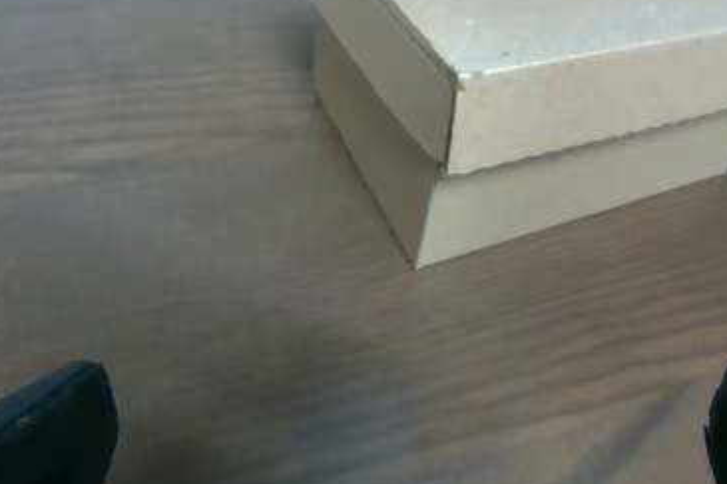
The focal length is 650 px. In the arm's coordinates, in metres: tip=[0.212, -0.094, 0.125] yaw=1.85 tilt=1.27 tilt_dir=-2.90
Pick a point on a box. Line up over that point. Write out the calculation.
Box: pixel (564, 42)
Where the gripper would land: below the image
Error right in the image ~ 0.059 m
Error up in the image ~ 0.149 m
Image right, in the arm's axes = (cos(yaw), sin(yaw)) = (cos(1.85), sin(1.85)) = (-0.276, 0.961)
Image up, in the arm's axes = (-sin(yaw), cos(yaw)) = (-0.961, -0.276)
Move = error right * image right + error up * image up = 0.059 * (-0.276, 0.961) + 0.149 * (-0.961, -0.276) = (-0.159, 0.016) m
New position = tip + move = (0.212, -0.094) + (-0.159, 0.016) = (0.053, -0.078) m
Distance to move = sqrt((-0.159)**2 + 0.016**2) = 0.160 m
Lined up before the move (within 0.02 m)? 0.160 >= 0.02, so no
